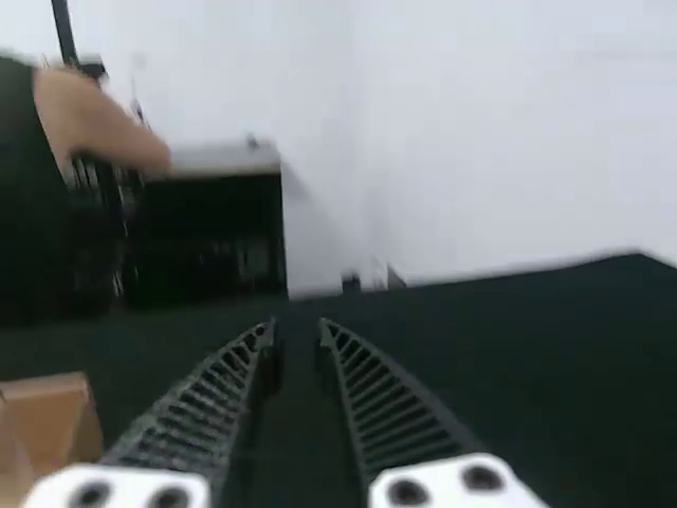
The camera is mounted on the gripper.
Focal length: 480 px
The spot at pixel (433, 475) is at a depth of 77 millimetres.
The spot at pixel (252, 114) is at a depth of 1703 millimetres.
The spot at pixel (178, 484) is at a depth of 75 millimetres.
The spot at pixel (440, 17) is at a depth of 941 millimetres.
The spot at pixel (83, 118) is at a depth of 828 millimetres.
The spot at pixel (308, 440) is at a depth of 285 millimetres.
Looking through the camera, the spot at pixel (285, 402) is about 316 millimetres away.
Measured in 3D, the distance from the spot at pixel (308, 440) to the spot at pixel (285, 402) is 37 millimetres.
